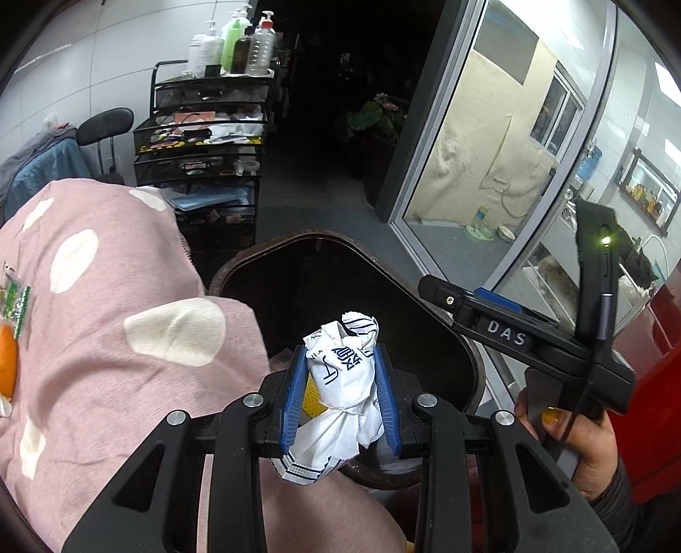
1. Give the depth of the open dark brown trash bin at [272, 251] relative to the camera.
It's about 312 mm away.
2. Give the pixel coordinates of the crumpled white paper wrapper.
[344, 374]
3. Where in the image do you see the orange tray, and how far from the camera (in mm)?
I can't see the orange tray here.
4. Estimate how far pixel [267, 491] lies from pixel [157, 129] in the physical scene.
They're about 744 mm apart.
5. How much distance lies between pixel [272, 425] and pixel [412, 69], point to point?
Best guess: 2757 mm.
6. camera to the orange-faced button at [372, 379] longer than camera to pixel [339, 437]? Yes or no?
I can't see the orange-faced button here.
